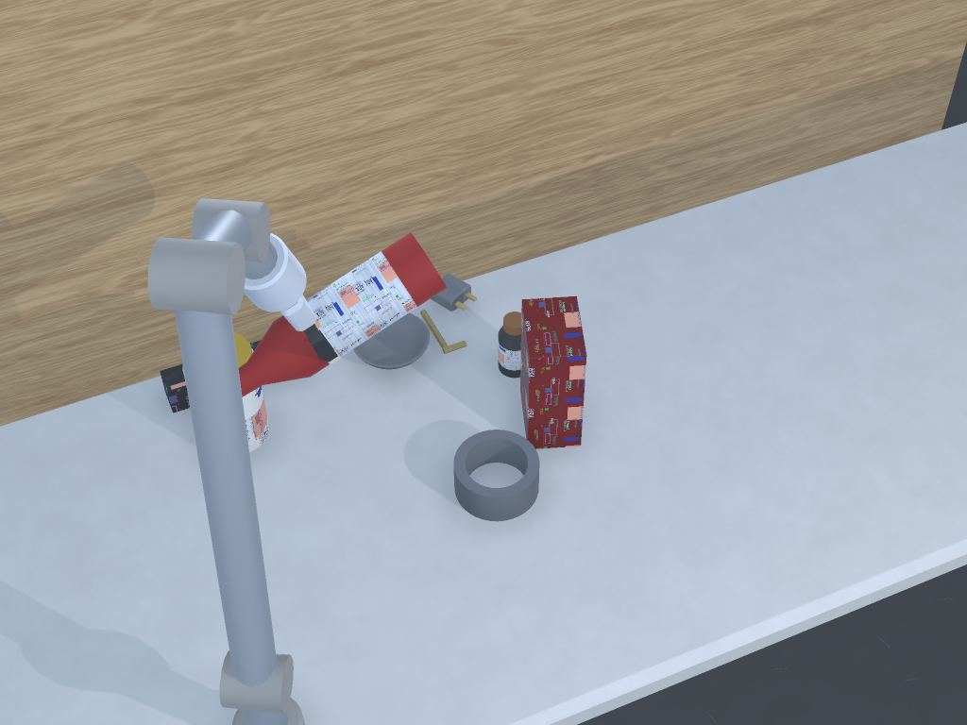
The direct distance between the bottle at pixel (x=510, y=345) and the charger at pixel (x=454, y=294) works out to 0.15m.
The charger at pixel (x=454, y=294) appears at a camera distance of 1.97m.
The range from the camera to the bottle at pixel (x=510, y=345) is 1.86m.
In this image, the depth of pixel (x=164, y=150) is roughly 2.09m.
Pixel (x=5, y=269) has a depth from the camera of 2.12m.
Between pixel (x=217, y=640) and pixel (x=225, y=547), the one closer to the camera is pixel (x=225, y=547).
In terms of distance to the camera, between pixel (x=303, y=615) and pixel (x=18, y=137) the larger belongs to pixel (x=18, y=137).
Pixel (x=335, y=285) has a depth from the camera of 1.63m.
